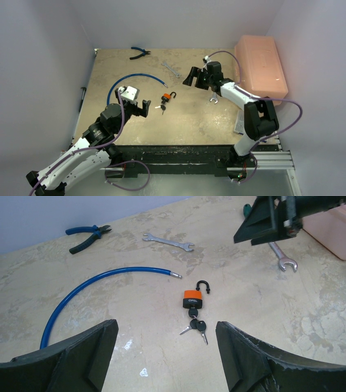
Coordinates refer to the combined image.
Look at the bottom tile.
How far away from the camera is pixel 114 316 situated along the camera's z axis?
42.4cm

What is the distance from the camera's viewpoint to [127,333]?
40.0 centimetres

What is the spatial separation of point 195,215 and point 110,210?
294 mm

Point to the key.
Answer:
(192, 314)

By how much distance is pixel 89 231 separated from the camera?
58.4 centimetres

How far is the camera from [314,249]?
51.1cm

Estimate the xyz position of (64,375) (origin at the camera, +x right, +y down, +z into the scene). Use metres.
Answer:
(-0.049, 0.036, 0.077)

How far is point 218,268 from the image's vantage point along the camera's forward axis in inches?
19.23

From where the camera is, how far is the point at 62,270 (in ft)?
1.67

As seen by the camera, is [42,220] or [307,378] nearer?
[307,378]

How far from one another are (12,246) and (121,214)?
0.36 m

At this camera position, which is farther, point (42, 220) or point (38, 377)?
point (42, 220)

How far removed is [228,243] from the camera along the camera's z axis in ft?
1.77

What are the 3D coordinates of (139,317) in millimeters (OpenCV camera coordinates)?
(-88, 52, 420)

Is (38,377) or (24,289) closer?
(38,377)

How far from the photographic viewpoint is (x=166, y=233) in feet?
1.88

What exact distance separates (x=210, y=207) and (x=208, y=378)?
57.1cm

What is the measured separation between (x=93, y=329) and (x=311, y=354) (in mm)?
430
